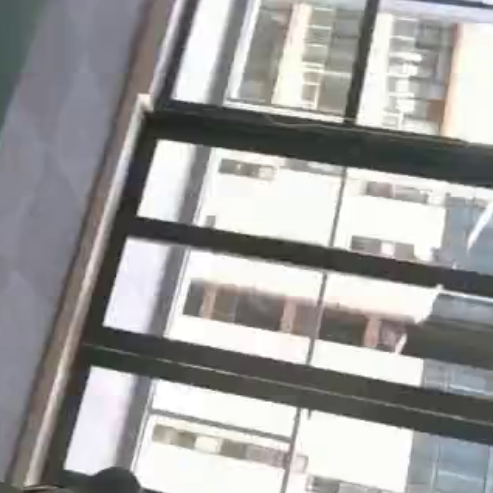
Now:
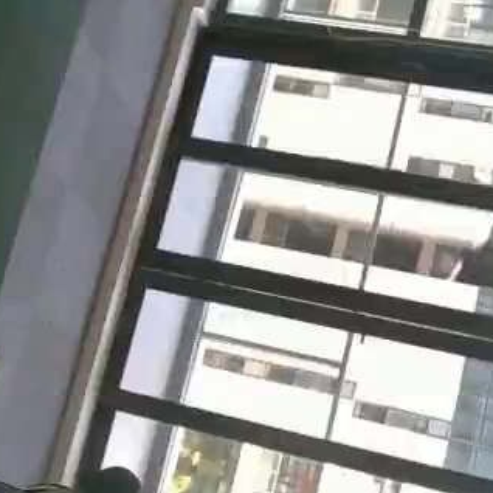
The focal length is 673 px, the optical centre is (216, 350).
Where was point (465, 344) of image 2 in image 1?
[413, 418]
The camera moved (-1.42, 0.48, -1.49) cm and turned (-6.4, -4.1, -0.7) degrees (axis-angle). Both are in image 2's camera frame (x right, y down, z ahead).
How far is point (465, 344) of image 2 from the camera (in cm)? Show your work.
In image 1: (413, 418)
Lens distortion: small
With the camera's turn undone = (413, 418) rotated by (6.4, 4.1, 0.7) degrees = (465, 346)
Parallax in y = 346 - 344 = 2 px, too small to triangulate
Depth ≈ 232.6 cm
